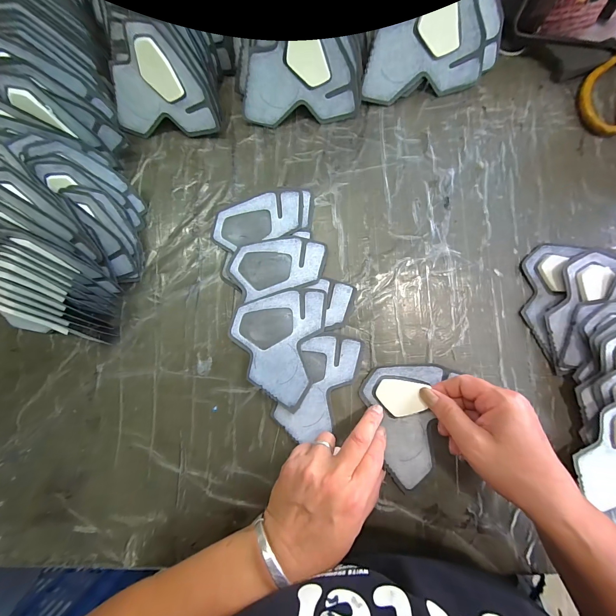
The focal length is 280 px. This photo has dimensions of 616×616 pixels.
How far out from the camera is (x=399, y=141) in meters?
0.320

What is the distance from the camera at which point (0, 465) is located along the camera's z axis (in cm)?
31.2

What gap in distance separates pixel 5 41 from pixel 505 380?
58.8 cm

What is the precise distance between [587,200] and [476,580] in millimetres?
370

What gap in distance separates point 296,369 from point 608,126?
1.353 feet

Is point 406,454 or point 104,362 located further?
point 104,362

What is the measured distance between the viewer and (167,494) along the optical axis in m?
0.299

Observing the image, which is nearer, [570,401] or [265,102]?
[570,401]

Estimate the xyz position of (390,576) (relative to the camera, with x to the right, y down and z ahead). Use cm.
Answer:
(5.8, 18.9, 19.7)

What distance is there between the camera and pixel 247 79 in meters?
0.309

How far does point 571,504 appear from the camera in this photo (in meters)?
0.202

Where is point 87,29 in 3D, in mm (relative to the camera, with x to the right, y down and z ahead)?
(-256, -322, 324)

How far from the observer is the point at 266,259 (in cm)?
31.2

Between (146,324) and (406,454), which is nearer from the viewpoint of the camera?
(406,454)

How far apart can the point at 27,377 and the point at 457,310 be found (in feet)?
1.626

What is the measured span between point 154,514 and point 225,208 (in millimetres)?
342

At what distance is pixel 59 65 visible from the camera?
290 mm

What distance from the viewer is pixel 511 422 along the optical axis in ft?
0.725

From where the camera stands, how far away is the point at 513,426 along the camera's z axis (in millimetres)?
220

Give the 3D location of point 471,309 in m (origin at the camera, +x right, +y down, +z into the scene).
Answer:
(0.176, 0.001, 0.301)

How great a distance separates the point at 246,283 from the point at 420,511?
0.973ft
